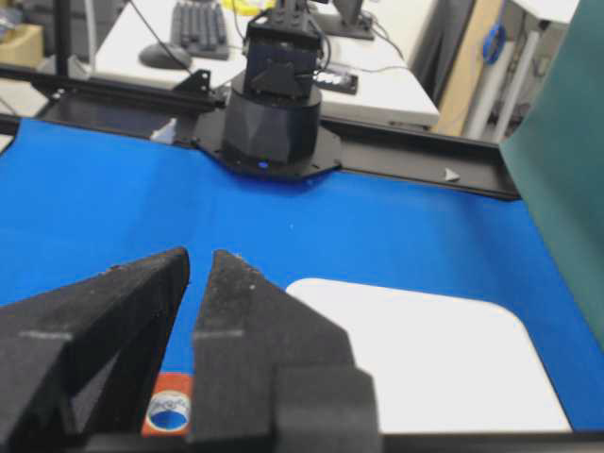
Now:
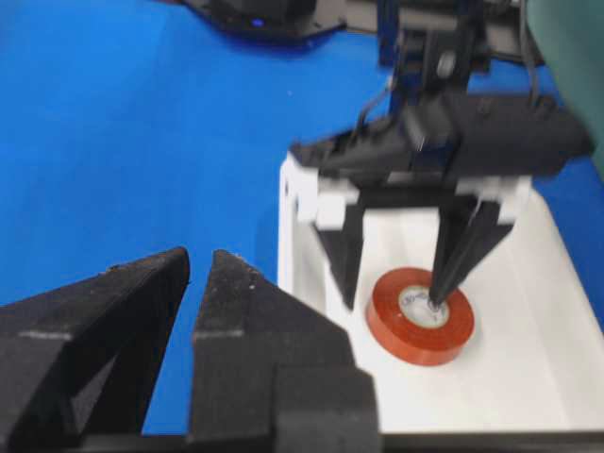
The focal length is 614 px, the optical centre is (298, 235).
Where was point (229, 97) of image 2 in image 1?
[238, 230]
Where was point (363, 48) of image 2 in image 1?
[357, 185]
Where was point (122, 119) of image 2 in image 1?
[142, 250]
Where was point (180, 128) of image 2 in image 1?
[194, 258]
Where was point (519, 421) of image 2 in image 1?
out of view
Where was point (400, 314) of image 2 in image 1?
hidden
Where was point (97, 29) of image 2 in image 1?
[122, 171]
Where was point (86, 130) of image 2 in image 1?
[110, 260]
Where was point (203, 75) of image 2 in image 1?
[214, 210]
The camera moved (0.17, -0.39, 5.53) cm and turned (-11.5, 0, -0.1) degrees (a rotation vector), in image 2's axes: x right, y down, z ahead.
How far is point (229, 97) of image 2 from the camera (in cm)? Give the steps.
Match in image 1: (238, 230)
Lens distortion: small
Corrected for the turn = (238, 230) rotated by (11.5, 0, 0.1) degrees = (237, 105)
Parallax in x = 237 - 229 = 8 px, too small to triangulate
Depth ≈ 58.3 cm
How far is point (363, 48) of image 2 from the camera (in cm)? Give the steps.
Match in image 1: (357, 185)
Lens distortion: small
Corrected for the turn = (357, 185) rotated by (11.5, 0, 0.1) degrees = (359, 57)
Parallax in y = 57 - 48 = 9 px, too small to triangulate
Depth ≈ 69.4 cm
